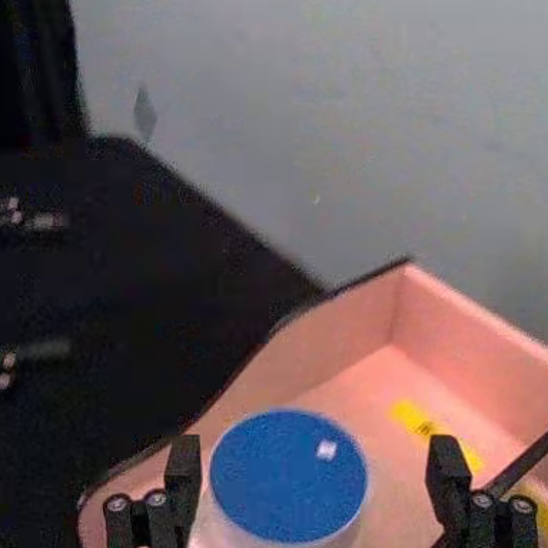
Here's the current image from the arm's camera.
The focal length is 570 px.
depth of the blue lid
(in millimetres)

approx. 185 millimeters

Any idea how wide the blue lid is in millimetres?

approx. 51 millimeters

